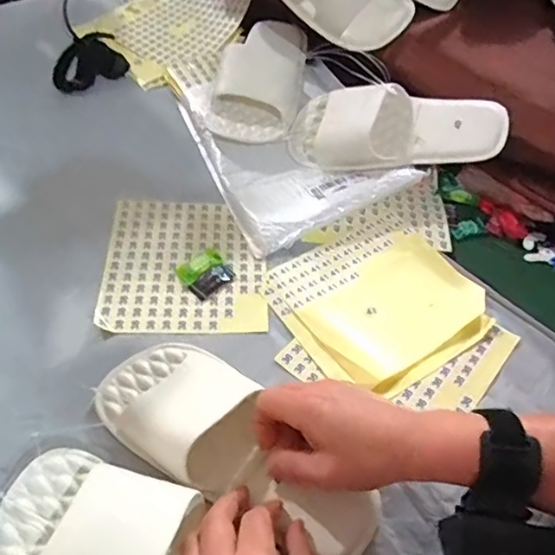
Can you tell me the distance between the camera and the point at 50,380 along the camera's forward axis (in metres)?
0.467

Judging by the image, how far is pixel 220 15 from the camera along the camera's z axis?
821mm

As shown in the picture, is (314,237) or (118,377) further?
(314,237)

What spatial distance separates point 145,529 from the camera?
366 mm

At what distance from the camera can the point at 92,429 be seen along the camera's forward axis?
0.439 m

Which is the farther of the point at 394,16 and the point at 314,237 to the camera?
the point at 394,16

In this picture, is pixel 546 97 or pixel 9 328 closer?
pixel 9 328

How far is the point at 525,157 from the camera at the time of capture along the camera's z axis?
0.582 m

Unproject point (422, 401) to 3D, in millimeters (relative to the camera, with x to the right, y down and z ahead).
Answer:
(123, 106, 475)

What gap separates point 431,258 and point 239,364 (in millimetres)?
232

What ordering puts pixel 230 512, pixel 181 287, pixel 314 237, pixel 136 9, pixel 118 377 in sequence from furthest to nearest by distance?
pixel 136 9 → pixel 314 237 → pixel 181 287 → pixel 118 377 → pixel 230 512

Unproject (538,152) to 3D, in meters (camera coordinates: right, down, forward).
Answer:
(0.271, -0.130, 0.579)

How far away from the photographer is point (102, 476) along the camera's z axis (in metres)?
0.387

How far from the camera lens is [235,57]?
0.673 meters

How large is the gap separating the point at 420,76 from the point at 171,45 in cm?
36.2

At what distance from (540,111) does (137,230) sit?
446 millimetres

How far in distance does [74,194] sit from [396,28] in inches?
16.76

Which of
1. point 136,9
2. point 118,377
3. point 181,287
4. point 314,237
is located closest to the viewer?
point 118,377

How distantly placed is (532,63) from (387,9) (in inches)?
7.03

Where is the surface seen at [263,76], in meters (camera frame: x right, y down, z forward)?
(-0.017, -0.240, 0.665)

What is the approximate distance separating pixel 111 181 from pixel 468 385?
1.395 feet

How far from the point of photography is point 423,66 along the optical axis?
2.167 ft

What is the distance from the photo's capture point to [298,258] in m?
0.566
